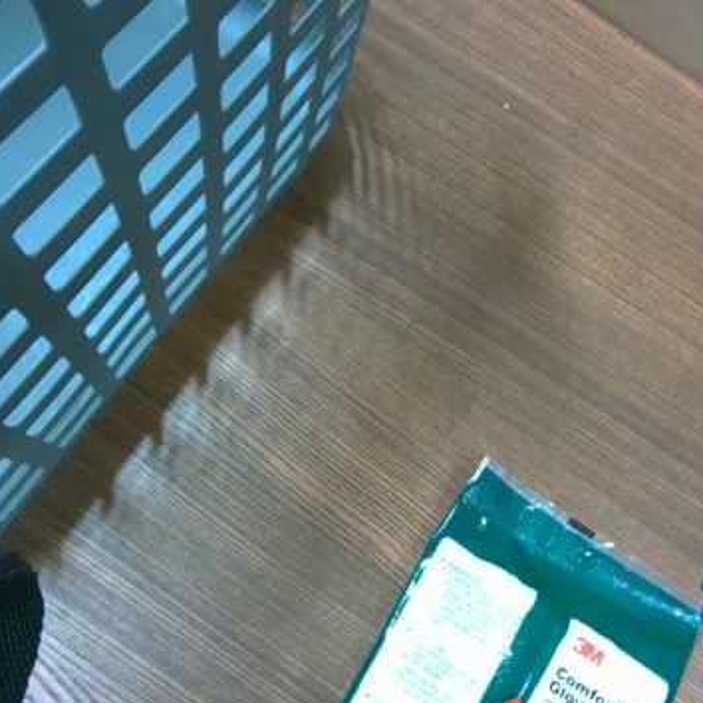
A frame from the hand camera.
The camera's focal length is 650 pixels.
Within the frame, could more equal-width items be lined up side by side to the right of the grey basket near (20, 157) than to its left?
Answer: Yes.
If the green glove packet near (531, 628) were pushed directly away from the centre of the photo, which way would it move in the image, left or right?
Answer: Right.
